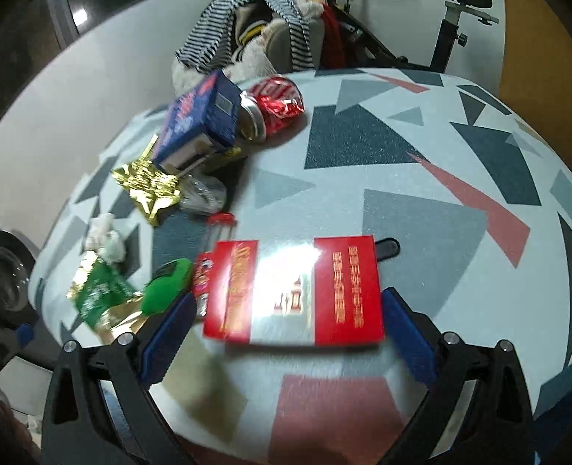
### Tell me the distance from the camera to the spot at 177,253.
17.4 cm

### What's the depth to the spot at 267,98?
24.0 cm

### Distance of the spot at 337,412 from the lens?
9.0 cm

### In this photo, does the spot at 228,107 lie less than 11 cm from the point the shot was taken from? Write 1 for yes and 0 for no.
0

